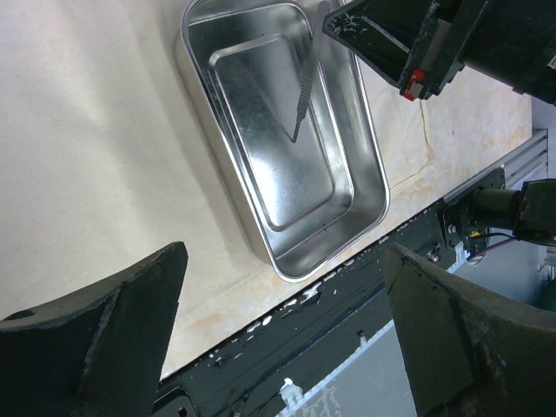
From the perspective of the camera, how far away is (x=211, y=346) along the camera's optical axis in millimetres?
317

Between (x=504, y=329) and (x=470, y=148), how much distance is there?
0.552m

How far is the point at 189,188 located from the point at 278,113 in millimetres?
112

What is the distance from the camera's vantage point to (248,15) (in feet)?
0.965

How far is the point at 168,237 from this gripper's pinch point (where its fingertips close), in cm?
15.8

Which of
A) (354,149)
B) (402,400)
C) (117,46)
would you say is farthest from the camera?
(402,400)

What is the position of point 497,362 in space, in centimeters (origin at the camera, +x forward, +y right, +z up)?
(6.9, 4.4, -3.2)

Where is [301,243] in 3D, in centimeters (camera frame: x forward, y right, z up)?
(35.4, 1.9, -3.6)

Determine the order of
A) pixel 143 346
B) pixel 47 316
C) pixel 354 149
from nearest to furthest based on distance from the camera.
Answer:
pixel 47 316, pixel 143 346, pixel 354 149

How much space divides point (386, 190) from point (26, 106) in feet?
1.028

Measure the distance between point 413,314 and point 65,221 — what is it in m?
0.231

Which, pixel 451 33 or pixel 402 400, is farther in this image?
pixel 402 400

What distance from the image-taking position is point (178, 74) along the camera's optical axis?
265 mm

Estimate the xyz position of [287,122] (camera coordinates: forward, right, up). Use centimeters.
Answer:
(33.1, 0.5, 8.5)

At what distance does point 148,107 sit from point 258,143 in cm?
10.0

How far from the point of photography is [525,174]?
2.197 ft

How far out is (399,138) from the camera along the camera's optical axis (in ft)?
1.399

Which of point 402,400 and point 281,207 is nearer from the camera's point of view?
point 281,207

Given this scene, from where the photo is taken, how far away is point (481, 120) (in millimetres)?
550

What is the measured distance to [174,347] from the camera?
11.59 inches

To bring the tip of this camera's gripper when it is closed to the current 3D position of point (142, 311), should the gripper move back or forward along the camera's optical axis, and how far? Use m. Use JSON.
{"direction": "back", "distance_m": 0.044}

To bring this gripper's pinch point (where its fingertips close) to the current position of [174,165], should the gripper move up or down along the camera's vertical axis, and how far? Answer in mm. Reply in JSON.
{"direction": "up", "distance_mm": 54}

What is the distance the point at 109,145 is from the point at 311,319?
27.2cm

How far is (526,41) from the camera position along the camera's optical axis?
165mm

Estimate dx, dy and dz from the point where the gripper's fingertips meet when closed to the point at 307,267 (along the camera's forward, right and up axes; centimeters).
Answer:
(16.7, 2.3, -3.5)

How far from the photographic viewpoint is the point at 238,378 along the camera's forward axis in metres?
0.335
